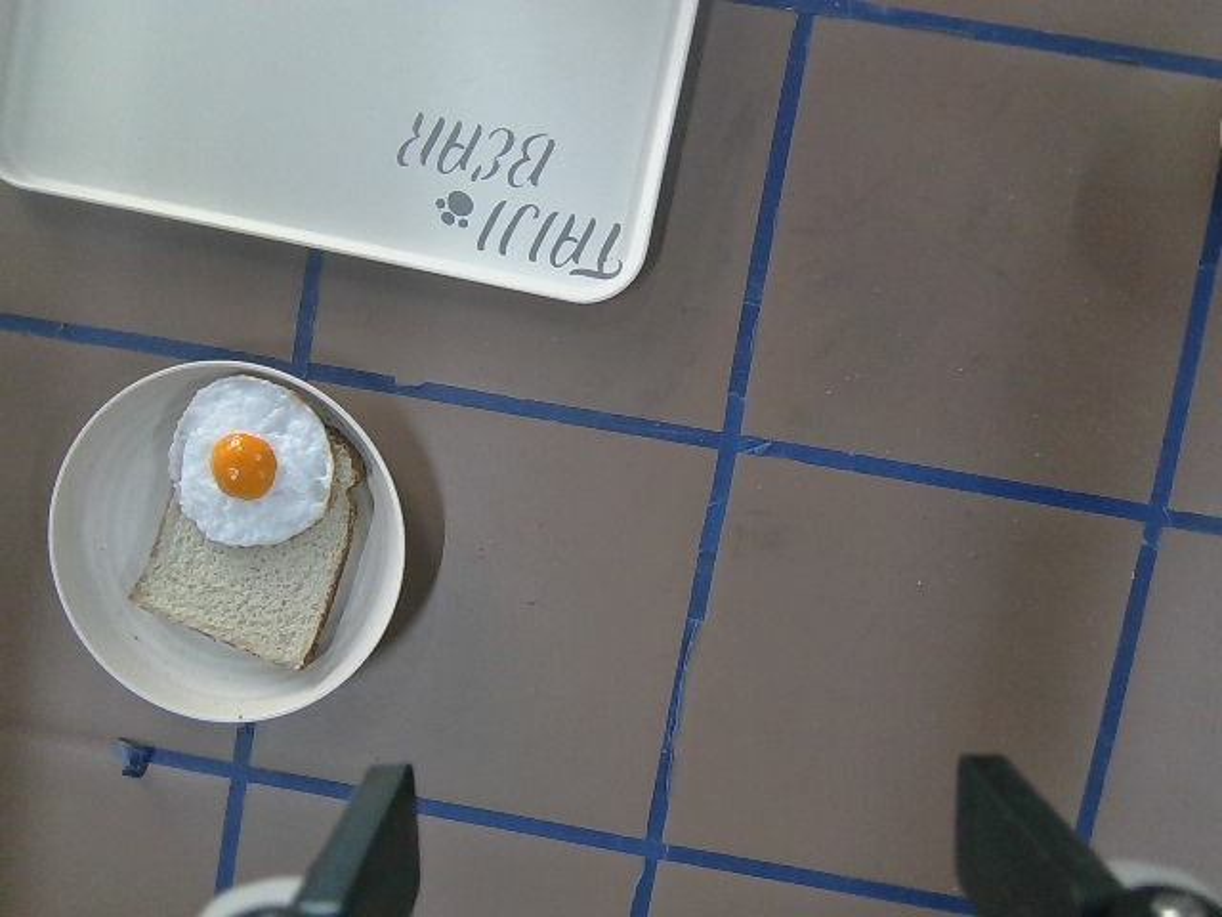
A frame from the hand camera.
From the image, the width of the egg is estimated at 91 millimetres.
